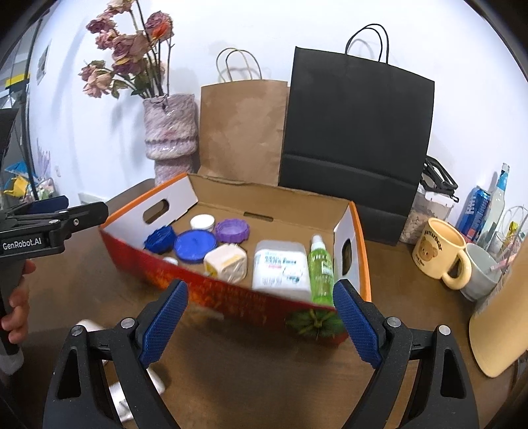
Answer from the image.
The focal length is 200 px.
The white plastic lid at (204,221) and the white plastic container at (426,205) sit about 40.7 cm from each other.
